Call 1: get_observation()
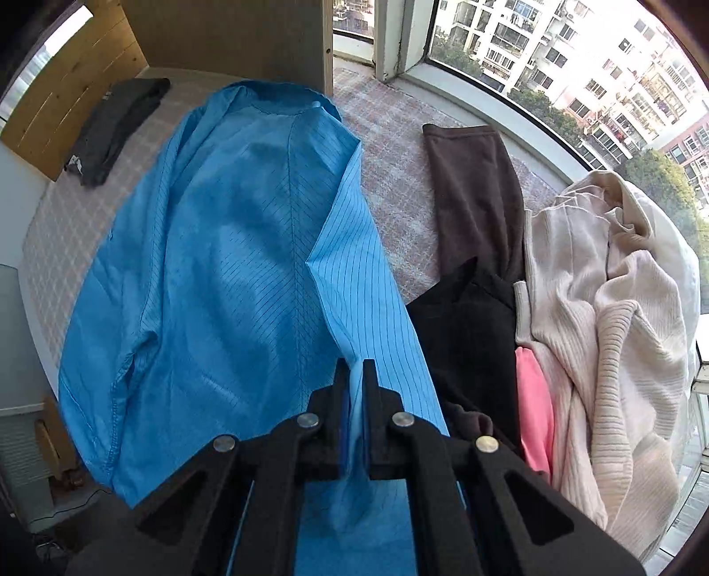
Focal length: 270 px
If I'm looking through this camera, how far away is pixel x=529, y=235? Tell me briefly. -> Around 25.8 centimetres.
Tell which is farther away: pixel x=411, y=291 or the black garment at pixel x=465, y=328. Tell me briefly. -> I think pixel x=411, y=291.
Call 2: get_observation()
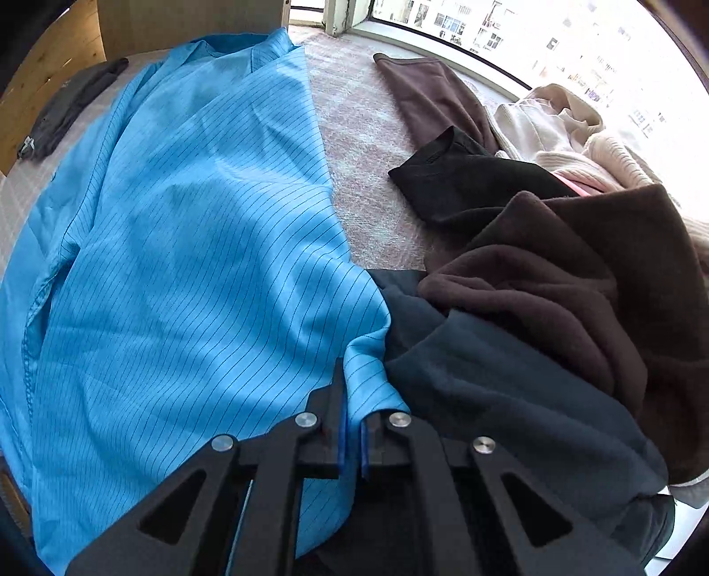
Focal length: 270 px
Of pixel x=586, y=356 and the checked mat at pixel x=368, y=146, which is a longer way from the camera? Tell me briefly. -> The checked mat at pixel x=368, y=146, by depth.
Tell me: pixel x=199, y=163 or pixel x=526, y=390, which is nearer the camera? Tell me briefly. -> The closer one is pixel x=526, y=390.
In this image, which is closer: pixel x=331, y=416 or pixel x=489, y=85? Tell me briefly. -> The closer one is pixel x=331, y=416.
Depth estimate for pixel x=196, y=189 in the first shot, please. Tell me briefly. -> Pixel x=196, y=189 in the first shot sits about 26.2 centimetres away.
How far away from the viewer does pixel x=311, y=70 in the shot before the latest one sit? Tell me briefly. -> Roughly 25.9 centimetres from the viewpoint.
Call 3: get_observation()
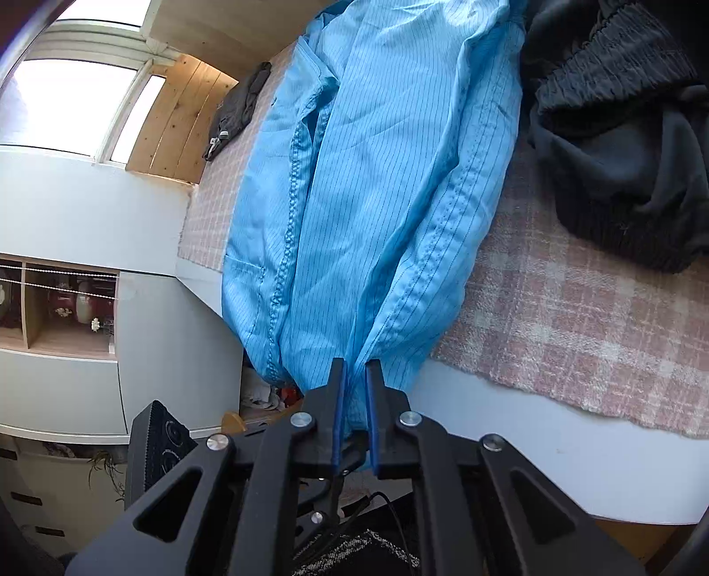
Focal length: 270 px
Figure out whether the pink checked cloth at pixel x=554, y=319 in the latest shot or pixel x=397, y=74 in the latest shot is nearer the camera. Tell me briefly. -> The pink checked cloth at pixel x=554, y=319 in the latest shot is nearer the lens.
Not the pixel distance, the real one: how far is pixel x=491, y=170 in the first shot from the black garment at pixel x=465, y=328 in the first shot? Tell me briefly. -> That's roughly 19.9 centimetres.
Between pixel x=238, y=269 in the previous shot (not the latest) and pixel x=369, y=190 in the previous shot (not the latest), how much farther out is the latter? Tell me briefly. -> By about 5.4 centimetres.
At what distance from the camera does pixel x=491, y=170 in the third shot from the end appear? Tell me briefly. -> Its depth is about 27.6 centimetres.
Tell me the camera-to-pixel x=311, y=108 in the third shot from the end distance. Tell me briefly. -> It's about 26.5 centimetres away.
